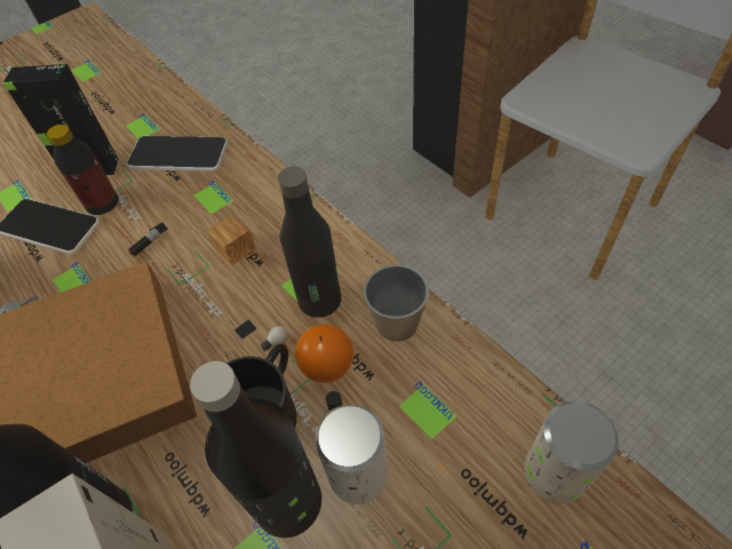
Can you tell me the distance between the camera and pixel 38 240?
0.87 metres

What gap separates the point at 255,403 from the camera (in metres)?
0.45

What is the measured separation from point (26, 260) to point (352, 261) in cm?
49.2

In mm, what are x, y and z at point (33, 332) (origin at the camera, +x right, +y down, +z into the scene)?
(-418, 73, 717)

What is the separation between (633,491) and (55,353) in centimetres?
68.1

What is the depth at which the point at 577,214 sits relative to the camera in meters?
1.91

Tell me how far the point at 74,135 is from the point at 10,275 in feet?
0.76

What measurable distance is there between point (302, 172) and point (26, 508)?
38.2cm

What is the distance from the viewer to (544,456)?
55.0 centimetres

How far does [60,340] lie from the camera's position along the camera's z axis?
2.323 feet

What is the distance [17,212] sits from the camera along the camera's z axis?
906 millimetres

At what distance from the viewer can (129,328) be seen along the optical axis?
0.71m

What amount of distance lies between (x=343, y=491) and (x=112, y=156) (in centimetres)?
68.5

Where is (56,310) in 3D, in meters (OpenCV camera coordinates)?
(-0.398, 0.046, 0.735)

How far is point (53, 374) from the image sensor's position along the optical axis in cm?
68.0

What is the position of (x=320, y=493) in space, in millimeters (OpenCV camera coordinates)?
(-49, 238, 624)

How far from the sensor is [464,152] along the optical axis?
185.1 cm
